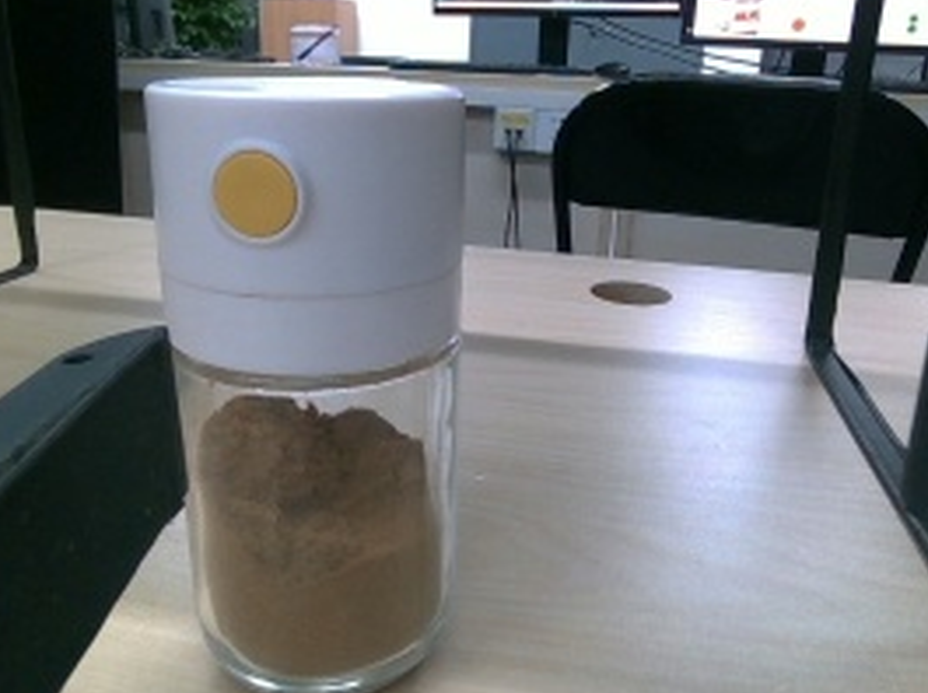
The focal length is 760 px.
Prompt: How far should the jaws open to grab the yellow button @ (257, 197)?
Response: It's about 14 mm across.

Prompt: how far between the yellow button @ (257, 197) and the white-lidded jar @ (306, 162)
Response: Approximately 10 mm.

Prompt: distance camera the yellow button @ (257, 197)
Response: I'd estimate 123 mm.

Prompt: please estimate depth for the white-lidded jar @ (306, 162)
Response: The camera is 122 mm from the white-lidded jar @ (306, 162).

